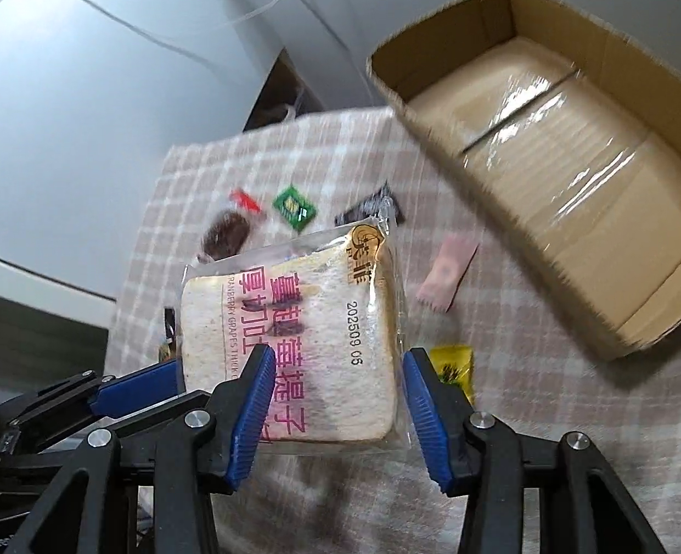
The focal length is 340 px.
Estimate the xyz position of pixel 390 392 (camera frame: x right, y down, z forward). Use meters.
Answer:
(0.018, 0.040, 0.113)

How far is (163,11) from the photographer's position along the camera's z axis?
0.360m

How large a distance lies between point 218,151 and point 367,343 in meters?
0.329

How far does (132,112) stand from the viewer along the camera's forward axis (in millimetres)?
374

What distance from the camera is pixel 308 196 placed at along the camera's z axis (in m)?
0.277

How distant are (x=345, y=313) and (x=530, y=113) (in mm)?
207

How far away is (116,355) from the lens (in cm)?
35.4

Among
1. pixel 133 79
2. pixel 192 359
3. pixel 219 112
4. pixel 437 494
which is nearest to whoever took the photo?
pixel 192 359

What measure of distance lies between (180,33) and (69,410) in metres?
0.560

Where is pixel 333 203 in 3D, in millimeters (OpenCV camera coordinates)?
(-5, -58, 263)

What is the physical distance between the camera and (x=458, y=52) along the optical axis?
22.9 cm

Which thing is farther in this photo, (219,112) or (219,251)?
(219,112)

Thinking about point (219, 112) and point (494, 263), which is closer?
point (494, 263)

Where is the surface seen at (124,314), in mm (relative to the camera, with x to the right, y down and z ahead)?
(-276, 49, 367)

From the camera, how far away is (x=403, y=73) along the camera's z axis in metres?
0.231

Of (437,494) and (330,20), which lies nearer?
(437,494)

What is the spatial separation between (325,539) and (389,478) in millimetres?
71

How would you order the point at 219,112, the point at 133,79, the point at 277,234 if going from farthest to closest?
the point at 219,112, the point at 133,79, the point at 277,234

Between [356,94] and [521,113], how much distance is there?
2.094 feet

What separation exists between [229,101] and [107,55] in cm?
25.3

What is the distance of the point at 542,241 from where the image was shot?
0.589 ft

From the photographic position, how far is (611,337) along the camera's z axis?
108 millimetres

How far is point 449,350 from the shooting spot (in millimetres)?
189
